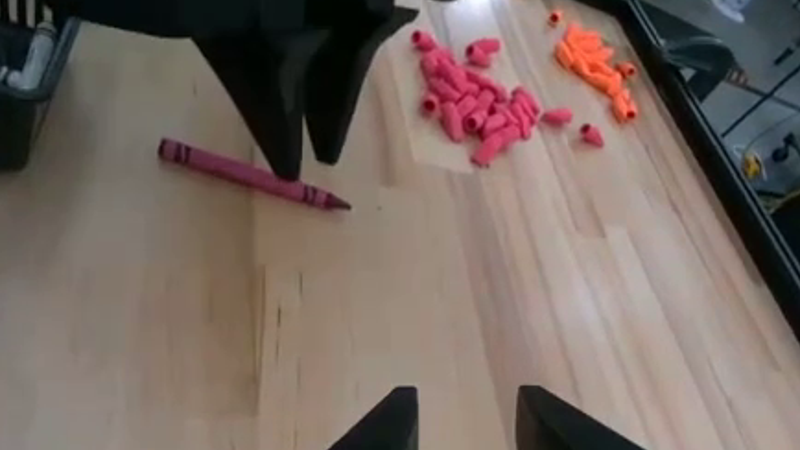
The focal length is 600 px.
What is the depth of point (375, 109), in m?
0.363
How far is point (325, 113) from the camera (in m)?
0.279
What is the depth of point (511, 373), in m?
0.291
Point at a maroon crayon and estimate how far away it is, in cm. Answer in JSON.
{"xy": [176, 152], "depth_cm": 27.3}
